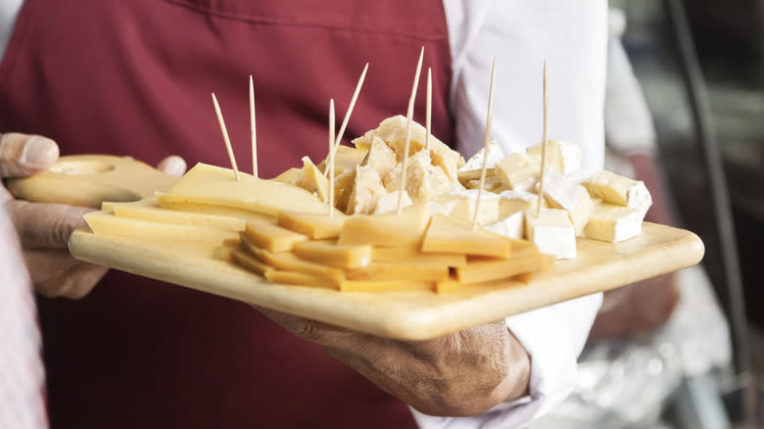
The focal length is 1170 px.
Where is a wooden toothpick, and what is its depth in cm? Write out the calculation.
Location: (486, 147)
Opposite edges: (474, 229), (494, 57)
Size in pixels = √((494 − 474)² + (229 − 57)²) = 173 px
True size ≈ 7.0 cm
Depth = focal length × true size / size in pixels = 1170 × 7.0 / 173 = 47.3 cm
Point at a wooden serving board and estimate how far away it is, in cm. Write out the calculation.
Location: (403, 306)
Opposite edges: (79, 257), (701, 257)
Size in pixels = 701 − 79 = 622 px
True size ≈ 24.0 cm
Depth = focal length × true size / size in pixels = 1170 × 24.0 / 622 = 45.1 cm
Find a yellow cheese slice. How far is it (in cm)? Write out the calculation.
Location: (243, 192)
Opposite edges: (176, 184), (327, 206)
Size in pixels = √((327 − 176)² + (206 − 184)²) = 153 px
True size ≈ 6.5 cm
Depth = focal length × true size / size in pixels = 1170 × 6.5 / 153 = 49.7 cm
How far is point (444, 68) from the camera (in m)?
0.690
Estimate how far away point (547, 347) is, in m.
0.635
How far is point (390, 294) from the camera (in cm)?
43.1
